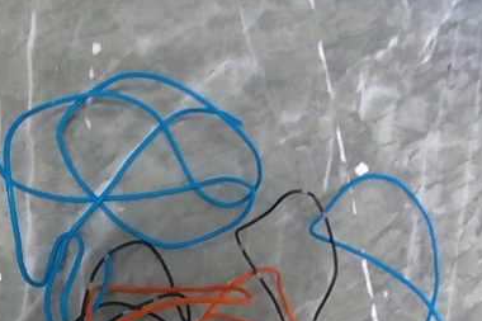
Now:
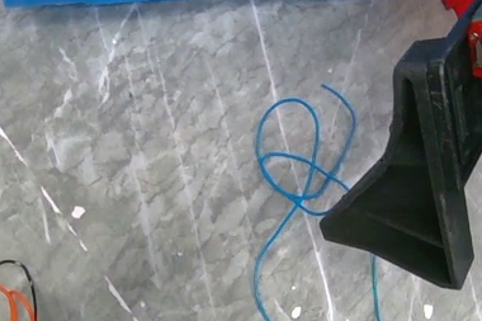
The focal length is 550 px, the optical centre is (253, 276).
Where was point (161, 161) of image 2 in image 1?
[453, 149]
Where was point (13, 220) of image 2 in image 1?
[300, 151]
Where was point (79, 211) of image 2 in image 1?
[363, 168]
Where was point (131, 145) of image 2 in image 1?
[432, 119]
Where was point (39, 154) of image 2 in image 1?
[348, 92]
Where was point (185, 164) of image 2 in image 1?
[473, 162]
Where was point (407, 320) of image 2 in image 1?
out of view
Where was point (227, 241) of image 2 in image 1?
out of view
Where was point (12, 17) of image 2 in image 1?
out of view
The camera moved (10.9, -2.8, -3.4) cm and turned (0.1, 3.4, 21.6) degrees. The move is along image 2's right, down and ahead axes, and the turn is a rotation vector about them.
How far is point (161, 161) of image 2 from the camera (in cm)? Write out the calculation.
In image 1: (453, 149)
Lens distortion: small
With the camera's turn undone = (453, 149) rotated by (-0.1, -3.4, -21.6) degrees = (358, 94)
Parallax in x = 358 - 161 = 197 px
Pixels from centre = 358 - 253 = 105 px
Depth = (focal length × move right - pixels from centre × move ahead) / parallax = (550 × 10.9 - 105 × (-3.4)) / 197 = (5995 - (-357)) / 197 = 6352 / 197 = 32.2 cm
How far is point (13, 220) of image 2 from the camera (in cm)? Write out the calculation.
In image 1: (300, 151)
Lens distortion: small
With the camera's turn undone = (300, 151) rotated by (-0.1, -3.4, -21.6) degrees = (219, 150)
Parallax in x = 219 - 13 = 206 px
Pixels from centre = 219 - 253 = -34 px
Depth = (focal length × move right - pixels from centre × move ahead) / parallax = (550 × 10.9 - (-34) × (-3.4)) / 206 = (5995 - 115.6) / 206 = 5879.4 / 206 = 28.5 cm
